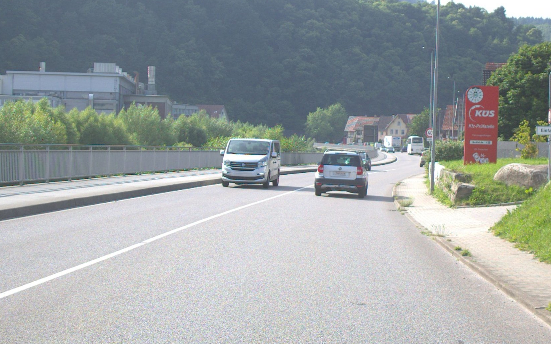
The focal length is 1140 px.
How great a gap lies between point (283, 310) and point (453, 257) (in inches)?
263

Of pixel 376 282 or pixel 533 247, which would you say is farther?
pixel 533 247

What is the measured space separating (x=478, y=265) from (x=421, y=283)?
2713 millimetres

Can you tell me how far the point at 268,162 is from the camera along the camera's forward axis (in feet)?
148

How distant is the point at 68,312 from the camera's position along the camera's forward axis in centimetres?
990

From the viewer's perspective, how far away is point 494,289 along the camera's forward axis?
12862 millimetres

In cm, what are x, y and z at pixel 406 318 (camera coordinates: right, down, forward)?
(118, 132, 1024)

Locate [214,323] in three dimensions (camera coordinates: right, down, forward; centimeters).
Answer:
(-51, 126, 955)

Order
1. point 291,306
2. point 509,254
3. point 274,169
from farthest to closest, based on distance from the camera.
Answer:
point 274,169 > point 509,254 > point 291,306

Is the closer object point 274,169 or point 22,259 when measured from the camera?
point 22,259

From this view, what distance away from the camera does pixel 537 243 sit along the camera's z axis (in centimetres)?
1793

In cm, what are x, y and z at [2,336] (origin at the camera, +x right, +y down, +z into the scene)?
(-204, 122, 850)

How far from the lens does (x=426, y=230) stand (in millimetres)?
22009

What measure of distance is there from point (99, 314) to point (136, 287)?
6.59ft

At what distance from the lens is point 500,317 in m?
10.4

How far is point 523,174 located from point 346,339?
78.4 feet

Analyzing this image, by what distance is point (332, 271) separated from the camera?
1419 cm

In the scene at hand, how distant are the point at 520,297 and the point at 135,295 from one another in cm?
403

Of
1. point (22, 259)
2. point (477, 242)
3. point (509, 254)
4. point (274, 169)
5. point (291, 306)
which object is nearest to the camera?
point (291, 306)

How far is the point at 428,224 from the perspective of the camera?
78.7 ft

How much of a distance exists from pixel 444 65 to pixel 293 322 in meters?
32.9

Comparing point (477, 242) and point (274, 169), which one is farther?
point (274, 169)

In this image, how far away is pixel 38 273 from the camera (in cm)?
1278
